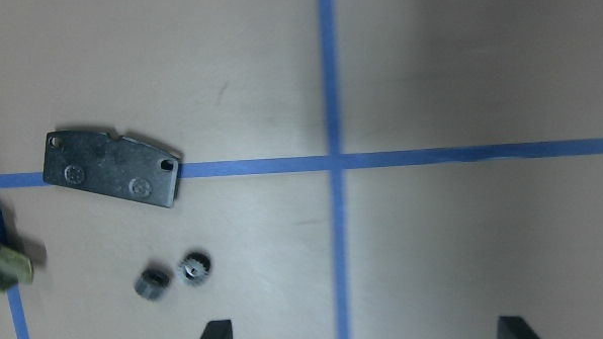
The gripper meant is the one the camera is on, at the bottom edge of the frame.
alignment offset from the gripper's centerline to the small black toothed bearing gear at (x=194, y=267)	111 millimetres to the left, 41 millimetres down.
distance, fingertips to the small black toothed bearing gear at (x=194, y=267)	222 millimetres.
